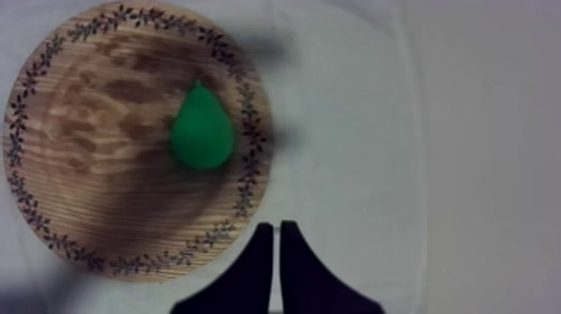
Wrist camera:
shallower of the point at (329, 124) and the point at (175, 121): The point at (175, 121).
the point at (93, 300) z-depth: 11.6 inches.
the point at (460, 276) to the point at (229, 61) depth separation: 3.3 inches.
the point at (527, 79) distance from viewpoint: 11.7 inches.
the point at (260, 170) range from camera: 13.8 inches.
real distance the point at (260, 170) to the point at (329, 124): 4.1 inches.
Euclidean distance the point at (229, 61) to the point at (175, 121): 3.6 inches.
